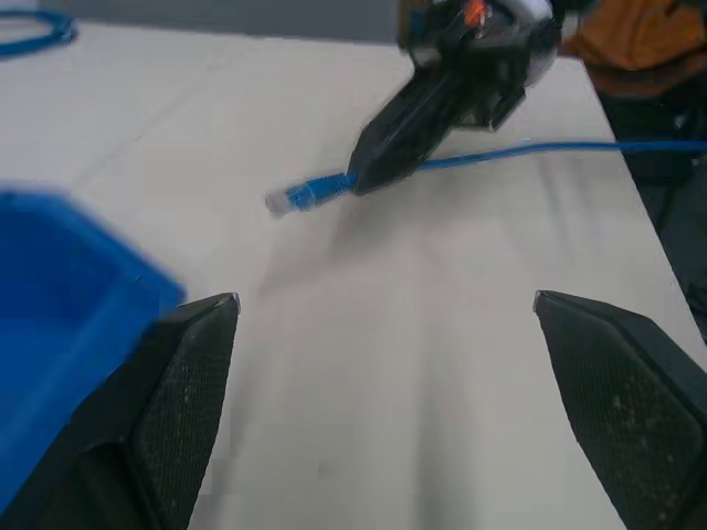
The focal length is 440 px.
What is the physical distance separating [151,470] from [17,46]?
61.7 cm

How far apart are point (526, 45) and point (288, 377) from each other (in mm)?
177

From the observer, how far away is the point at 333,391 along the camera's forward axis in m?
0.194

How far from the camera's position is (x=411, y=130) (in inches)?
7.61

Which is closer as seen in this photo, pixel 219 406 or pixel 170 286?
pixel 219 406

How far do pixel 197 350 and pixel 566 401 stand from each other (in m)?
0.074

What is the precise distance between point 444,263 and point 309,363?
0.331 feet

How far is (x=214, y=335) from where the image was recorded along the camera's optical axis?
87 mm

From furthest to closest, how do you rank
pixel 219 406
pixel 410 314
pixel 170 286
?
pixel 410 314 > pixel 170 286 > pixel 219 406

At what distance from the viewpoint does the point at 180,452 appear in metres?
0.068

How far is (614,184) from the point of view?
310 millimetres

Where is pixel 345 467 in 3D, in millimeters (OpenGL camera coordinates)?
(-3, -79, -169)

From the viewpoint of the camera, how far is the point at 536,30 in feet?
0.635

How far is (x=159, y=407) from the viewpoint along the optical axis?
62mm

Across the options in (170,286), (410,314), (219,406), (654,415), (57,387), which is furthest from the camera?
(410,314)

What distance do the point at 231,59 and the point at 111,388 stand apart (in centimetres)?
51.6

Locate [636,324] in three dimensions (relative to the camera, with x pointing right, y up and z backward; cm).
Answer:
(4.9, -1.0, -7.4)

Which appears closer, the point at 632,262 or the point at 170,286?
the point at 170,286

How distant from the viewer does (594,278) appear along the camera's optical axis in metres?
0.247

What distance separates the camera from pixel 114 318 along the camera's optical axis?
0.490 feet

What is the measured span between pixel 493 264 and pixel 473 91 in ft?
0.330

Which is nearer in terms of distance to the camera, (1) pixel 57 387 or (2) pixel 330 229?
(1) pixel 57 387

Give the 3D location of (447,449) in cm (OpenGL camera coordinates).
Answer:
(3.8, -7.4, -17.5)
